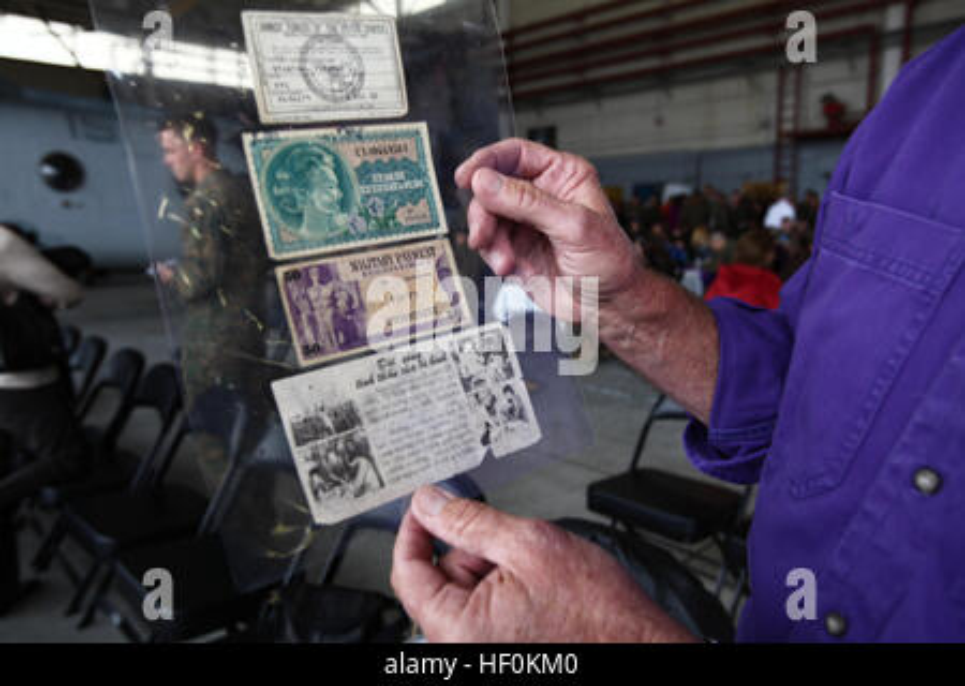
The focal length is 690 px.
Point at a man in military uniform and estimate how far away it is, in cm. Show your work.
Pixel: (215, 281)
Endpoints: (202, 114), (219, 479)
Span in the image = sqrt((219 - 202)**2 + (479 - 114)**2) = 365 px
Actual span ~ 150.0 cm
Distance = focal length * actual span / span in the image = 690 * 150.0 / 365 = 283.6 cm
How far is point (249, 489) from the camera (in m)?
3.25
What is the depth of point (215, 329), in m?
2.90
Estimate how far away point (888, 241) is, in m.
3.16
